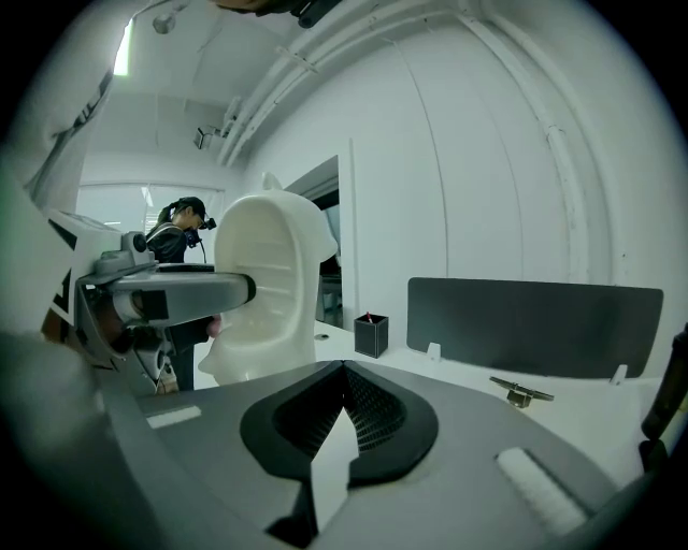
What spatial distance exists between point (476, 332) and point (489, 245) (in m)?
0.342

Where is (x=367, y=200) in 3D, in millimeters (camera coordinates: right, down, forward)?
(112, -380, 782)

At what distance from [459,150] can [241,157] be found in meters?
2.911

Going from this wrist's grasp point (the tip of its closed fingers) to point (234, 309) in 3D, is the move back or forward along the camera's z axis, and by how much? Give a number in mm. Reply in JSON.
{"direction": "forward", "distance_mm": 21}

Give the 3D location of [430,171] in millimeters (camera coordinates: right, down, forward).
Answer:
(361, -438, 574)

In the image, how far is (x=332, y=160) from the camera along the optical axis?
0.920 metres

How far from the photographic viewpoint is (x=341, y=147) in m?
0.845

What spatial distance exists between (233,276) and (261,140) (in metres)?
2.544

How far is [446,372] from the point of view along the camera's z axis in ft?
1.162

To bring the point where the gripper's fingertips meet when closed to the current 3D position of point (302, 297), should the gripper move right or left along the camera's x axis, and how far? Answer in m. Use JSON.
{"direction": "left", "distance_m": 0.025}

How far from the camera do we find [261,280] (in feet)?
0.416

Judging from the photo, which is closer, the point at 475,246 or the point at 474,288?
the point at 474,288

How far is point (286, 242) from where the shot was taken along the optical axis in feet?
0.389

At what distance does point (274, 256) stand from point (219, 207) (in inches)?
105.07

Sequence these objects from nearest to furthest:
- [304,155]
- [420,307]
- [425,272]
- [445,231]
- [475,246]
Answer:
[420,307], [475,246], [445,231], [425,272], [304,155]

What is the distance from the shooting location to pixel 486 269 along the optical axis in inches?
19.14

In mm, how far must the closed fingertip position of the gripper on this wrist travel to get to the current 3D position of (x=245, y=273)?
98

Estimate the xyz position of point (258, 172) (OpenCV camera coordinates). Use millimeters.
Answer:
(-1055, -1252, 1659)

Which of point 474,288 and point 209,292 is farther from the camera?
point 474,288

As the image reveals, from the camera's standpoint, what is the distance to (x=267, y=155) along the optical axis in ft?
4.971

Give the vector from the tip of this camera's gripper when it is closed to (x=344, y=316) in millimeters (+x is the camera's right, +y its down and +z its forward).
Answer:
(4, 180, 788)

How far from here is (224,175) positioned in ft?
6.111

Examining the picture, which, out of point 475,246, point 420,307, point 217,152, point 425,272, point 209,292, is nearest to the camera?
point 209,292

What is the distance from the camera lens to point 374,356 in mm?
471

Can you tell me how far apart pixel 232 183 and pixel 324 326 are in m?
2.556

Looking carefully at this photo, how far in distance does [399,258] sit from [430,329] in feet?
1.190

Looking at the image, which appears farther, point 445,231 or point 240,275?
point 445,231
